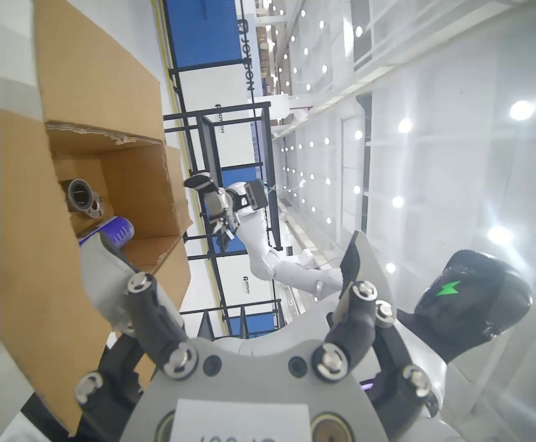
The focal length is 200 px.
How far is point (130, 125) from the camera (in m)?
0.299
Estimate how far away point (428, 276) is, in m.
4.204
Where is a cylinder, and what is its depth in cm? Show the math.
Location: (81, 196)
Edges: (73, 179), (83, 211)
Size in the image = √((83 - 73)² + (211 - 179)²) = 34 px
Actual size ≈ 5.8 cm
Depth = focal length · actual size / size in the image = 200 · 5.8 / 34 = 34.1 cm
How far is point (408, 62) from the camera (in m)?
3.589
